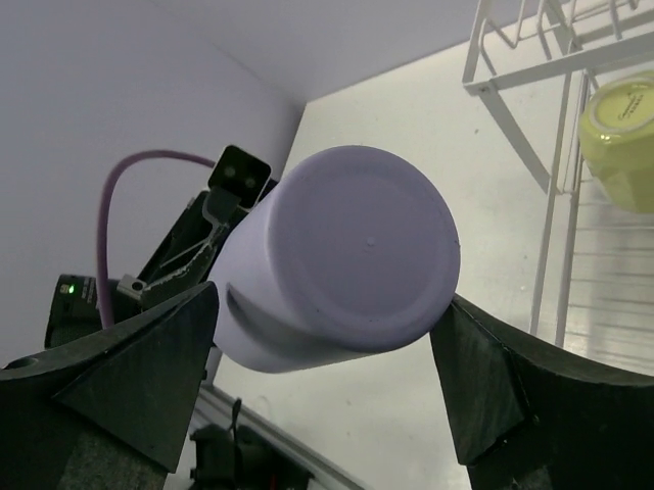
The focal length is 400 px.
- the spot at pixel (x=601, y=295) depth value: 40.1 cm.
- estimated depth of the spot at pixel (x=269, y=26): 78.8 cm.
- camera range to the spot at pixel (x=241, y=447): 61.9 cm.
